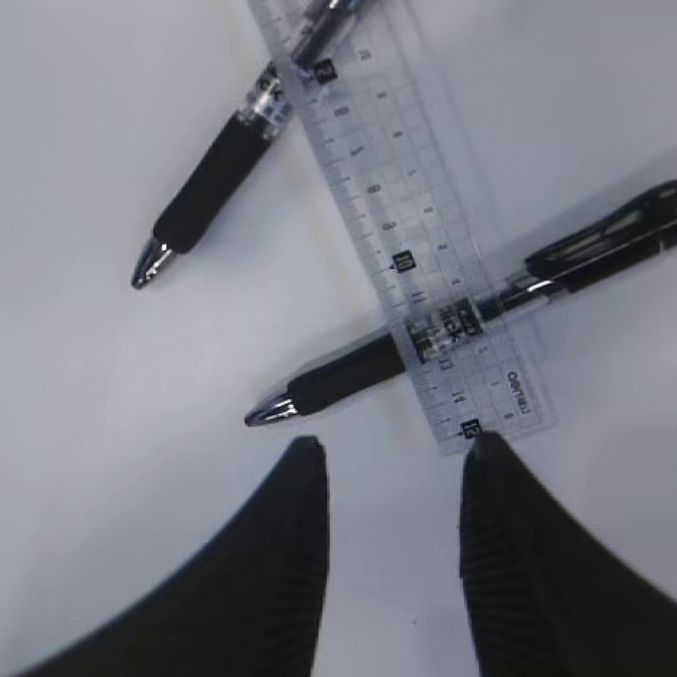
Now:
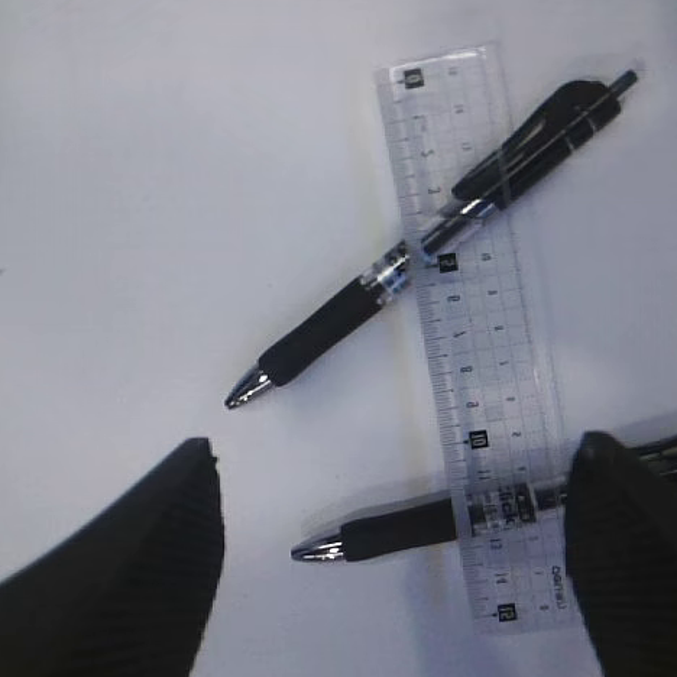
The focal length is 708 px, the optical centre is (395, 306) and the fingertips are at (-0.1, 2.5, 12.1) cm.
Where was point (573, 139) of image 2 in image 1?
out of view
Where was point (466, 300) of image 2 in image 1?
[356, 111]
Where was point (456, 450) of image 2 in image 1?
[384, 278]
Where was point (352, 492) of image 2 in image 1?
[292, 346]
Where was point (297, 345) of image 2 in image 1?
[187, 203]
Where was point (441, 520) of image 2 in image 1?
[387, 355]
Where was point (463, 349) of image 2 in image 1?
[365, 167]
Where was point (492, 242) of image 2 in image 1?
[369, 35]
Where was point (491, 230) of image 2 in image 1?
[365, 22]
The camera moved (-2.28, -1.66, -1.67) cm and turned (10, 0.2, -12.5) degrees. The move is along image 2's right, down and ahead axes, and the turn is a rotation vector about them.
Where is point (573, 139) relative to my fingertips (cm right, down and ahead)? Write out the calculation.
Match in image 1: out of view, so can't triangulate
Estimated depth: about 19.5 cm
Right of the camera = (x - centre x) * depth / focal length = (573 - 395) * 19.5 / 708 = 4.9 cm
Down from the camera = (y - centre y) * depth / focal length = (139 - 306) * 19.5 / 708 = -4.6 cm
Offset = (right, down, depth) - fingertips = (4.9, -4.6, 19.5) - (-0.1, 2.5, 12.1) = (5.0, -7.1, 7.4) cm
Is that point where the fingertips would close? no
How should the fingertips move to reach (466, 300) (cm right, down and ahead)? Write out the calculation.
Match in image 1: (356, 111)
Lens distortion: small
With the camera's turn undone = (356, 111) rotated by (-10, -0.2, 12.5) degrees = (383, 234)
Parallax in x = 383 - 466 = -83 px
Pixels from centre = 383 - 395 = -12 px
Depth = (focal length * move right - pixels from centre * move ahead) / parallax = (708 * (-2.28) - (-12) * (-1.67)) / (-83) = (-1614.24 - 20.04) / (-83) = -1634.28 / (-83) = 19.7 cm
Right of the camera = (x - centre x) * depth / focal length = (466 - 395) * 19.7 / 708 = 2.0 cm
Down from the camera = (y - centre y) * depth / focal length = (300 - 306) * 19.7 / 708 = -0.2 cm
Offset = (right, down, depth) - fingertips = (2.0, -0.2, 19.7) - (-0.1, 2.5, 12.1) = (2.1, -2.7, 7.6) cm
Is that point where the fingertips would close? no
